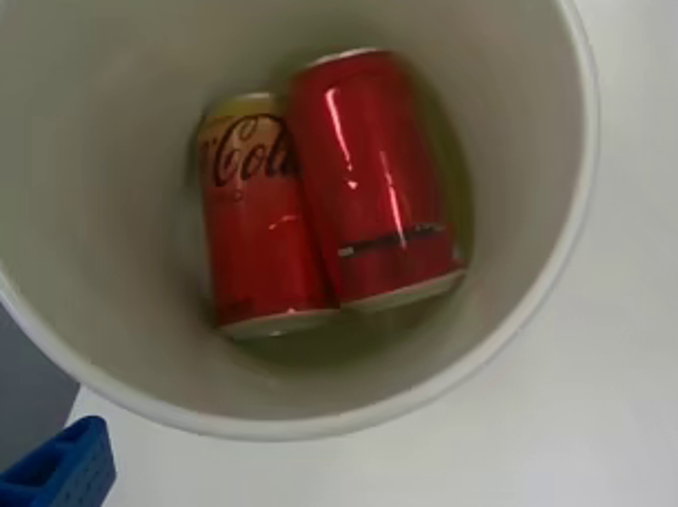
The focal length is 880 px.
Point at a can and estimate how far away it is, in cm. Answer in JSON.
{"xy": [374, 199], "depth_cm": 40.0}
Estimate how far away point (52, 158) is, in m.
0.327
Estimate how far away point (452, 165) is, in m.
0.462
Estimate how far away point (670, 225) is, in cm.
53.5
